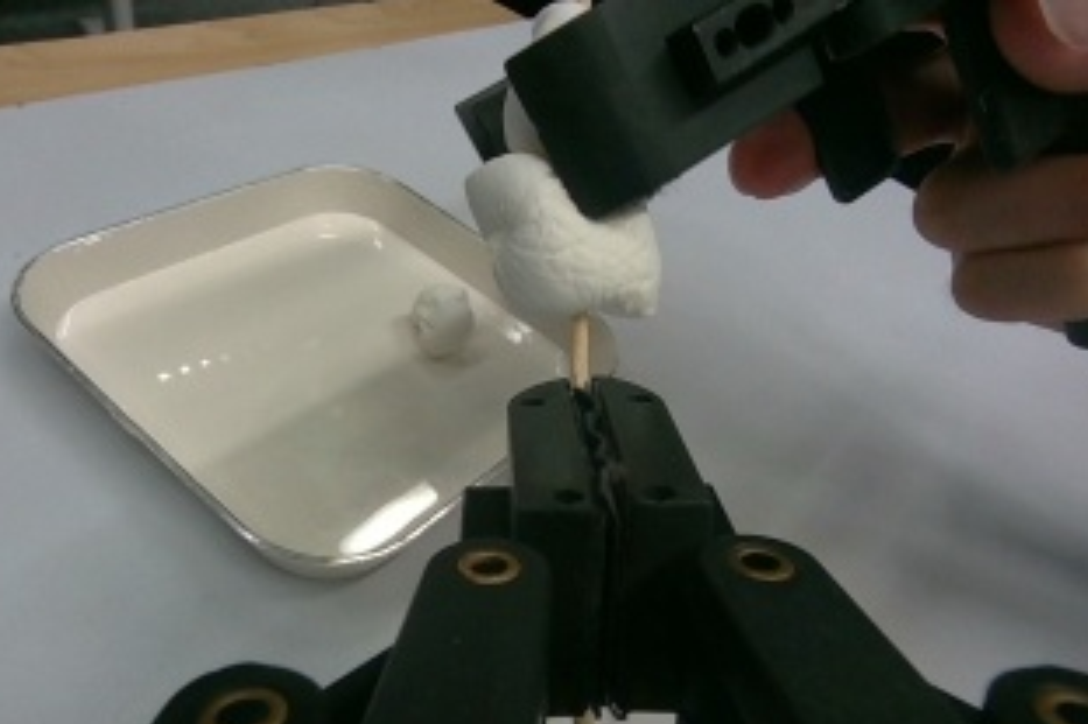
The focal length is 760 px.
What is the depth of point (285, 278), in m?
0.277
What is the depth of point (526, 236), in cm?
9.0
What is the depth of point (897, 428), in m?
0.304
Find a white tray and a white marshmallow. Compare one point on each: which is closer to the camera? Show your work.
White tray: pixel (222, 309), depth ≈ 25.8 cm
White marshmallow: pixel (575, 264), depth ≈ 8.9 cm
Compare the depths: 8.9 < 25.8
Closer: white marshmallow
